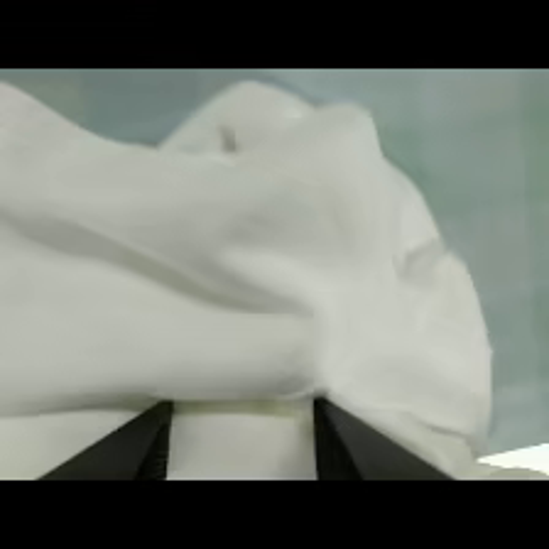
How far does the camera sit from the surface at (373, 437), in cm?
15.8 cm
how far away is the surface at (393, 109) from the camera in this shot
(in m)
0.240 m
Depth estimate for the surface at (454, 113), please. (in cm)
24.4 cm
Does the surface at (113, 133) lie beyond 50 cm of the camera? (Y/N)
N
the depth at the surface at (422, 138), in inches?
9.6 in
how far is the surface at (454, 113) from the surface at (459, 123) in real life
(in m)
0.005 m
